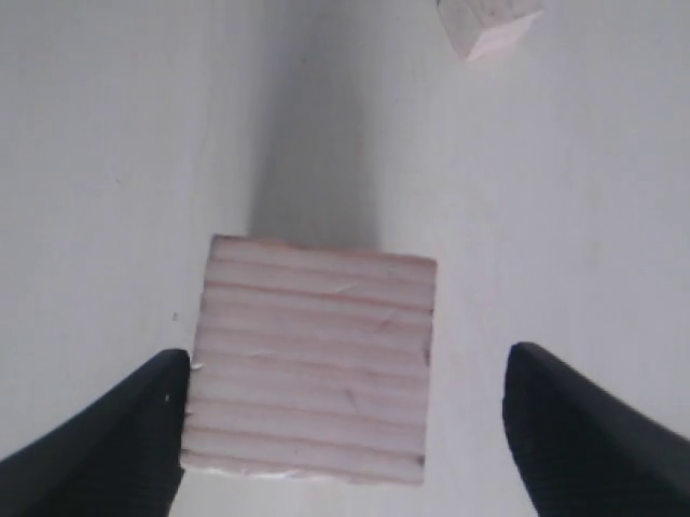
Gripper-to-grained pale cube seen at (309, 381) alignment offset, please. Left 0.9 centimeters and up 0.7 centimeters.
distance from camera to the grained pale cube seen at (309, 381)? Approx. 11.0 centimeters.
